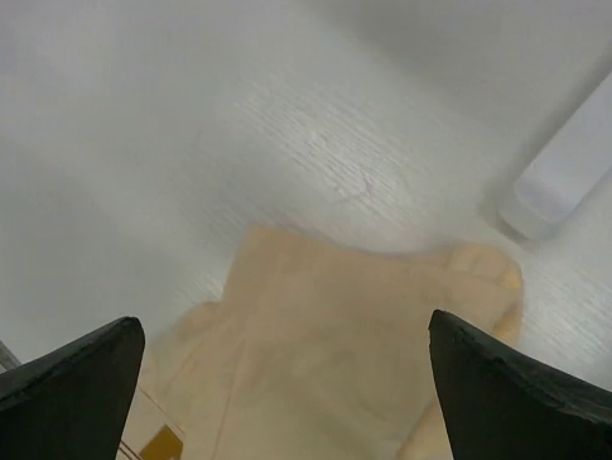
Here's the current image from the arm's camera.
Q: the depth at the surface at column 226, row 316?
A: Roughly 288 mm
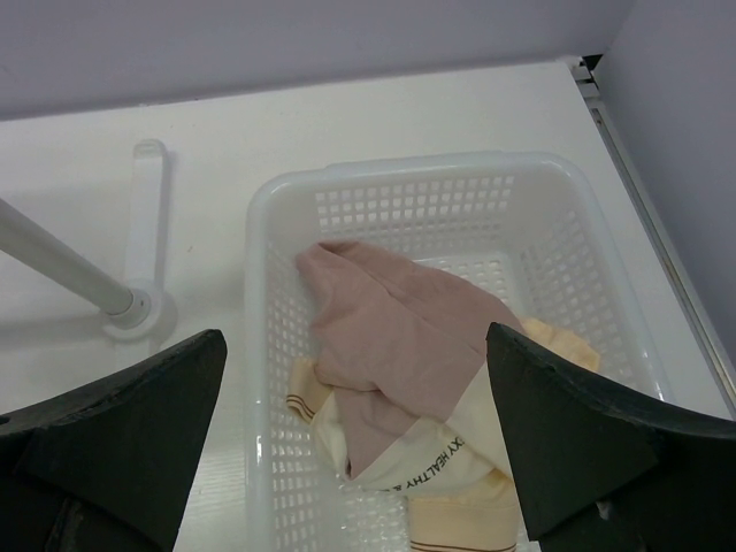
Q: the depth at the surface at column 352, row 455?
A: Roughly 292 mm
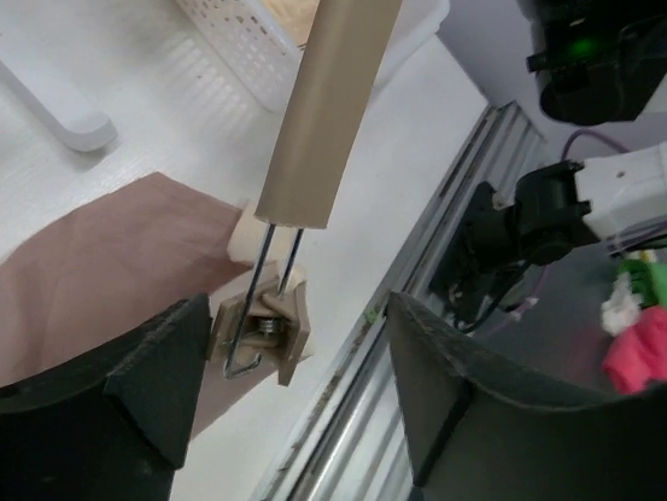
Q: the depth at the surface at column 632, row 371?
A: Roughly 644 mm
